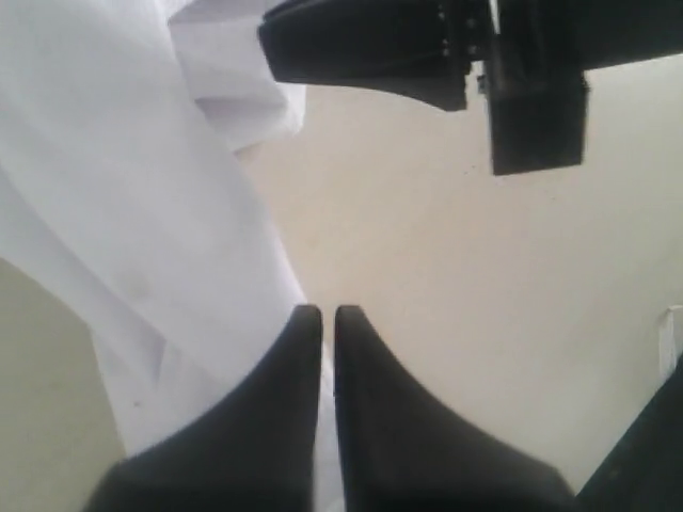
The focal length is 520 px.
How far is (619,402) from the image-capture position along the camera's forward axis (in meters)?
0.373

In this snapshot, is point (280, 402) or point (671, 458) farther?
point (671, 458)

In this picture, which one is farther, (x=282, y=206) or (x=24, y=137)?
(x=282, y=206)

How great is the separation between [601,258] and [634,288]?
0.044m

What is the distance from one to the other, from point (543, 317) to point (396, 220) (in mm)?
127

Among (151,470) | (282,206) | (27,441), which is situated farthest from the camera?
(282,206)

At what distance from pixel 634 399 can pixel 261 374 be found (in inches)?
14.91

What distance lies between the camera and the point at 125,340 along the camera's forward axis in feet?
0.705

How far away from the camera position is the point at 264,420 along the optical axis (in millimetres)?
77

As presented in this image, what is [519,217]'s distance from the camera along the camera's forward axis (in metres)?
0.325

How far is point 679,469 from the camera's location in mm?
388

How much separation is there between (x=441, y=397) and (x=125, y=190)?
196mm

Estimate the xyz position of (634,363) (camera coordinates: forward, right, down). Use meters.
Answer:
(0.382, 0.212, 0.094)

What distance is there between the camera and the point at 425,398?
8.5 centimetres

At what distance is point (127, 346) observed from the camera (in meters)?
0.215

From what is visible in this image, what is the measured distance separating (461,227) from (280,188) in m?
0.114

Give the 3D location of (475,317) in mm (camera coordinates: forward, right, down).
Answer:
(306, 79, 49)

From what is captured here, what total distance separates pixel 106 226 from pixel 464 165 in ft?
0.639

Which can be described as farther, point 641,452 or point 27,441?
point 641,452

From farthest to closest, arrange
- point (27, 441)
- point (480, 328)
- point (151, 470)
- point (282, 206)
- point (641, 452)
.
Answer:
point (641, 452), point (480, 328), point (282, 206), point (27, 441), point (151, 470)

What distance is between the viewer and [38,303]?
0.201 m

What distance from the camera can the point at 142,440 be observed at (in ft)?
0.708

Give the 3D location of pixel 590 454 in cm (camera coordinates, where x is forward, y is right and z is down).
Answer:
(35.7, 16.9, 15.0)
